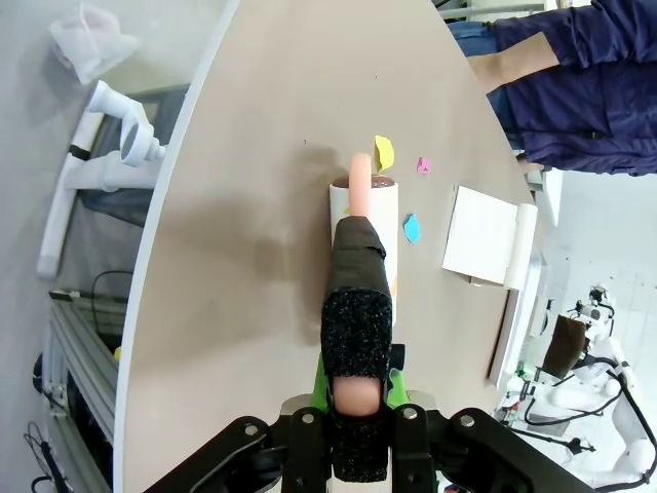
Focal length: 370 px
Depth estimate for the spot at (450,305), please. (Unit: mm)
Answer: 471 mm.
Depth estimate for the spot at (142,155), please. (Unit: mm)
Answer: 285 mm.
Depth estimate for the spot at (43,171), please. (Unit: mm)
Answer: 681 mm.
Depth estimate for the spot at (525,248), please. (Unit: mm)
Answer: 414 mm.
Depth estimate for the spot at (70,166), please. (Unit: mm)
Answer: 726 mm.
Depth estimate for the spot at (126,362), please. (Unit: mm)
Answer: 161 mm.
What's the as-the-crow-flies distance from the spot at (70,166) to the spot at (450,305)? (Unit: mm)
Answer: 864 mm.
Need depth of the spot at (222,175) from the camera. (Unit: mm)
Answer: 186 mm.
